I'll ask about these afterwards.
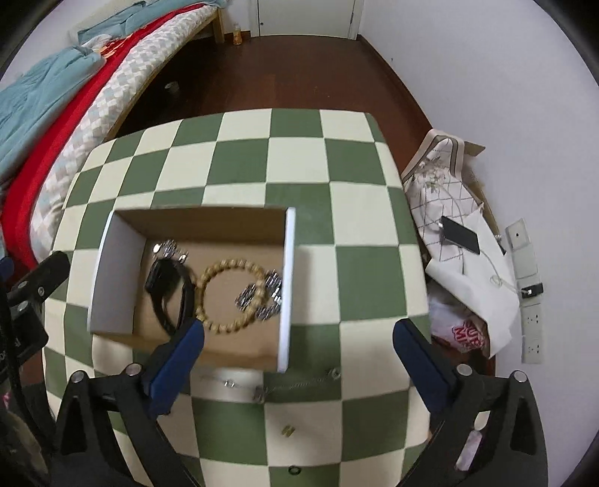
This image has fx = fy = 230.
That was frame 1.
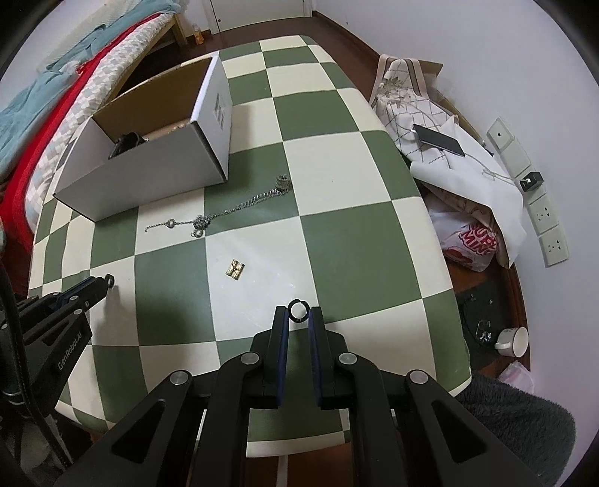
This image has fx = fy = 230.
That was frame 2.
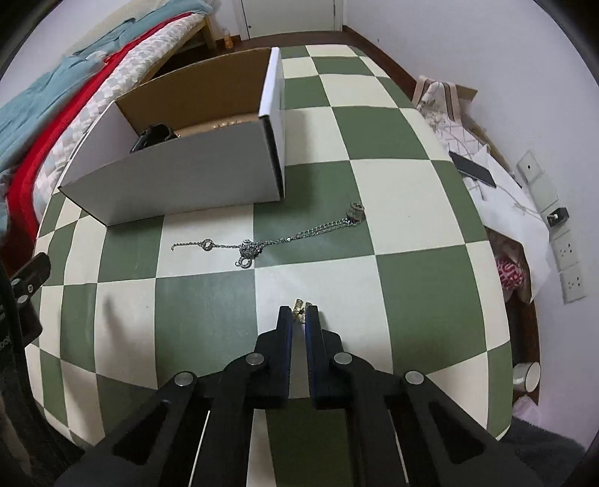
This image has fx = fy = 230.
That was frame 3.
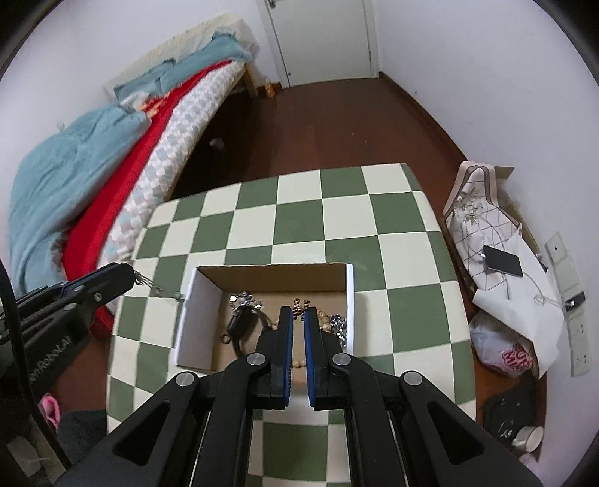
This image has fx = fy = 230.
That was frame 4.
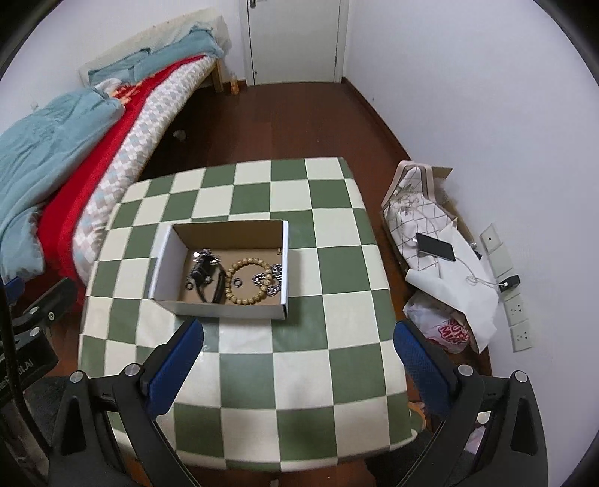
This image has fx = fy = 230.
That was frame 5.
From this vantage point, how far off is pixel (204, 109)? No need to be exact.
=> Roughly 157 cm from the viewpoint.
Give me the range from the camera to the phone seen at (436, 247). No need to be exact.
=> The phone seen at (436, 247) sits about 66 cm away.
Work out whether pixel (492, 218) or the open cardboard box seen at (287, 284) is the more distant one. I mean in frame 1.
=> My answer is pixel (492, 218).
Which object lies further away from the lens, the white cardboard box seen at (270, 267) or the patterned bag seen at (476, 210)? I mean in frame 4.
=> The more distant is the patterned bag.
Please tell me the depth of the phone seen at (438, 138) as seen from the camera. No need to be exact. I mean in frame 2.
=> Approximately 49 cm.
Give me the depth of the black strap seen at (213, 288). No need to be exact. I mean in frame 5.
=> About 34 cm from the camera.
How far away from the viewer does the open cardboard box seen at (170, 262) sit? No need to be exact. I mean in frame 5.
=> It's roughly 31 cm from the lens.
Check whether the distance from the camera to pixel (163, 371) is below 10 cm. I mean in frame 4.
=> nope
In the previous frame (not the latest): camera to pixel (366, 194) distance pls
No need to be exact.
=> 36 cm from the camera.
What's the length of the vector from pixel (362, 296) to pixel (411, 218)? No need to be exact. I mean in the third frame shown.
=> approx 7 cm
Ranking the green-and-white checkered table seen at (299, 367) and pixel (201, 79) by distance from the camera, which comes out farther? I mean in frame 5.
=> Pixel (201, 79), by depth.
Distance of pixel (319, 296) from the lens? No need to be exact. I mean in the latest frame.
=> Depth: 34 cm.
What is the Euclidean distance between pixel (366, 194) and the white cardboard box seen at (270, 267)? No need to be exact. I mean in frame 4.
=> Around 21 cm.
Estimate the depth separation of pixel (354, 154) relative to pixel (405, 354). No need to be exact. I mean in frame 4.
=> The gap is 86 cm.
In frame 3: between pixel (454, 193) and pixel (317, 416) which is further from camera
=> That's pixel (454, 193).
